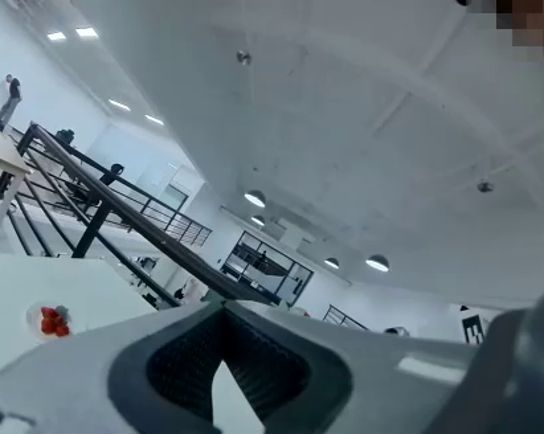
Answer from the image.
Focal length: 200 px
Point (294, 230) is more remote from the camera than point (139, 54) by 5.38m.
Between point (185, 205) and point (285, 166), the one closer to the camera is point (285, 166).
Along the camera's viewing axis, point (57, 187) is 0.85m out.
Measured point to point, point (139, 54) and point (57, 187) are 1.96m apart.
Point (322, 99) sits 2.87m from the camera.
